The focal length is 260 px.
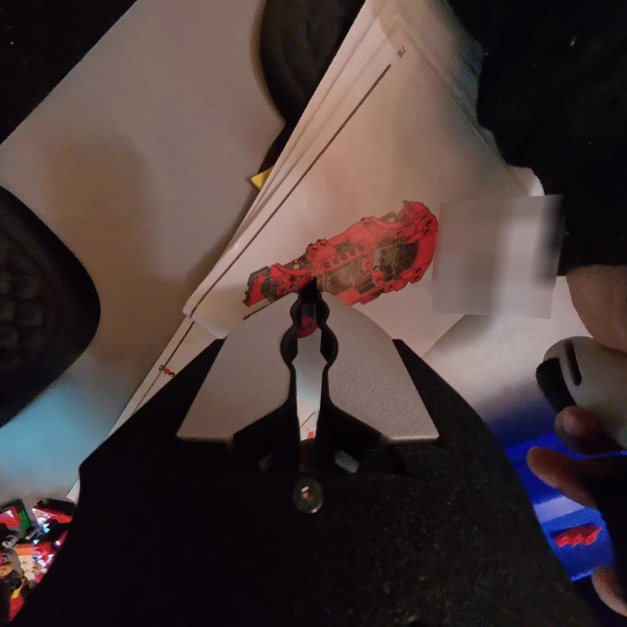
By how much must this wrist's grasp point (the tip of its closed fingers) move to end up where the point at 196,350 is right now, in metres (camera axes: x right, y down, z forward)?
(-0.075, 0.034, 0.028)

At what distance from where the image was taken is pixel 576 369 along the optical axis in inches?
4.18

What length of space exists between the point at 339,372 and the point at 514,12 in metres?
0.13

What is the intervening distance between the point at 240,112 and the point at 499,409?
0.24m

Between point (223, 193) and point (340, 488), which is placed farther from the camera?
point (223, 193)

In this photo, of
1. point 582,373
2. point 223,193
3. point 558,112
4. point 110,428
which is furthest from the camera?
point 110,428

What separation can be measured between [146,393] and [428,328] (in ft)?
0.62

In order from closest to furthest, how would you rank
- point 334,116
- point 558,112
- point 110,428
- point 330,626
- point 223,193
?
1. point 330,626
2. point 558,112
3. point 334,116
4. point 223,193
5. point 110,428

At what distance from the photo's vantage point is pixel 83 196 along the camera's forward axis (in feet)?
0.51

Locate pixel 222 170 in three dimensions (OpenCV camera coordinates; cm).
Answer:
(-5.2, -8.2, 15.0)

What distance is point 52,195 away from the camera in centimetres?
15.4

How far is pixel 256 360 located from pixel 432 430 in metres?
0.05

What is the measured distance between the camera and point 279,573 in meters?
0.04

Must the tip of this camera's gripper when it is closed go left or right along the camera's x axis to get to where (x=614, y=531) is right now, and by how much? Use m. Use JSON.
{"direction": "right", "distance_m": 0.083}

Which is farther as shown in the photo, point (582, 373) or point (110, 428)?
point (110, 428)

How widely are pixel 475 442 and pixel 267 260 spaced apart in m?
0.12

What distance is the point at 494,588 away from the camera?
3.9 cm

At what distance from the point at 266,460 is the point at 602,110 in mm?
199

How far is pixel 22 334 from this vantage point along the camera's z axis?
0.506ft

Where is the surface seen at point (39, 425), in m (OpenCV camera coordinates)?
(-0.196, 0.080, 0.188)

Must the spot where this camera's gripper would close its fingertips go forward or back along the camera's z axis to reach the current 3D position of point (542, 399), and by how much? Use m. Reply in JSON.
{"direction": "forward", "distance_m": 0.032}

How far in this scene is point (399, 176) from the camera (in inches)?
5.21

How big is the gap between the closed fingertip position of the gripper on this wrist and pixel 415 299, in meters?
0.06

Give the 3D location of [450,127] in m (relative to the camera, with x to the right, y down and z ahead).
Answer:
(0.065, -0.088, 0.125)

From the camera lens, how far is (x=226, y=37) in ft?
0.45

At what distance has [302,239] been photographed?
0.14 metres

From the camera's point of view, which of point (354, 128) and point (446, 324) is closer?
point (354, 128)
